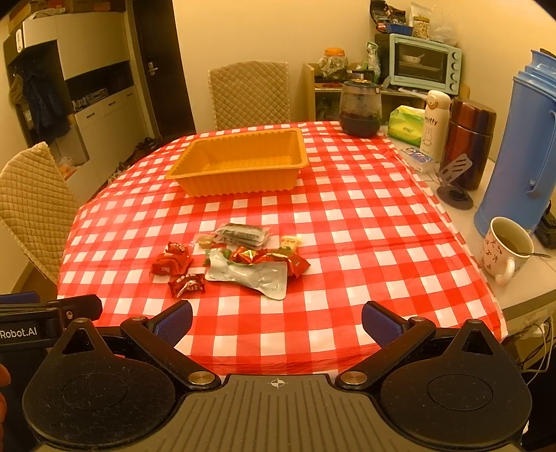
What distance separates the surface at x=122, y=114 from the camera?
I'd estimate 231.9 cm.
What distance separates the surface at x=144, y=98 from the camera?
I'd estimate 262.1 cm.
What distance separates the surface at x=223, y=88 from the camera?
I'd estimate 118.4 cm.
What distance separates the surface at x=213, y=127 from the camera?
I'd estimate 155.0 cm.
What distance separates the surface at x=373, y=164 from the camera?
I'd estimate 55.2 cm.
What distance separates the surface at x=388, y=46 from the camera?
I'd estimate 95.1 cm.
